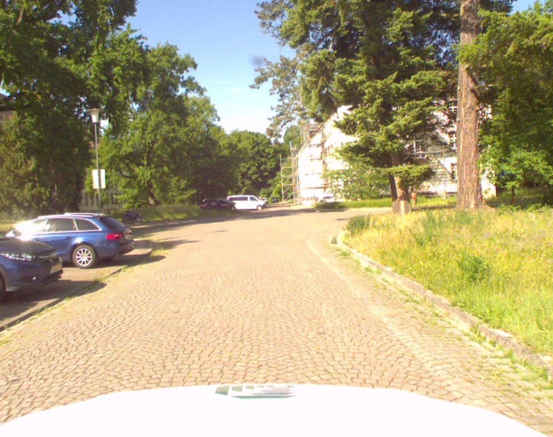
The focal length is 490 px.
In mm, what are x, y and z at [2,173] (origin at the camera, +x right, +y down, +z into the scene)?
(-25899, -4209, 44448)

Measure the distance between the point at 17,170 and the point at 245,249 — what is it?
1526 inches

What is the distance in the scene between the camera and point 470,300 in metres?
6.31

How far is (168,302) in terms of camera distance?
7766 millimetres

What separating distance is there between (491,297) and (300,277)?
3973mm

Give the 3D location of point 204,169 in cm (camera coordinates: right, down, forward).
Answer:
(-1192, -787, 7831)

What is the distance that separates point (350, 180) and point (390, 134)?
31165 millimetres

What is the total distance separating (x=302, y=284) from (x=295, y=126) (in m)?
15.2

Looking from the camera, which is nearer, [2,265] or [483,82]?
[2,265]

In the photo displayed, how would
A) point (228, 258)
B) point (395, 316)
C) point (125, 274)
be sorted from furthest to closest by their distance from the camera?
point (228, 258) → point (125, 274) → point (395, 316)

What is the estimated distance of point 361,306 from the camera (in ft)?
23.1

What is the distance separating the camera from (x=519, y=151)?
728 inches

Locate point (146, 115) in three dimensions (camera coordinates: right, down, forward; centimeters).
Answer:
(-1638, -1280, 5993)

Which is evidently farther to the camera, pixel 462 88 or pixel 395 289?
pixel 462 88

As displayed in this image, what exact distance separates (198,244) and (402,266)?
10321mm

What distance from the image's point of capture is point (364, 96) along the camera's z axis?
2027 centimetres

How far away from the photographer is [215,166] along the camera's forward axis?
7648 cm

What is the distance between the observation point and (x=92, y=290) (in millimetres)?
9943

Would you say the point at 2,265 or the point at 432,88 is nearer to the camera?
the point at 2,265

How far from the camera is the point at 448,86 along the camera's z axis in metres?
23.2

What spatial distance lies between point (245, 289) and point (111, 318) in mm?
2368

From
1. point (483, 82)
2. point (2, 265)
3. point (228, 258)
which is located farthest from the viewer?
point (483, 82)

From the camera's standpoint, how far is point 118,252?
13.0 m
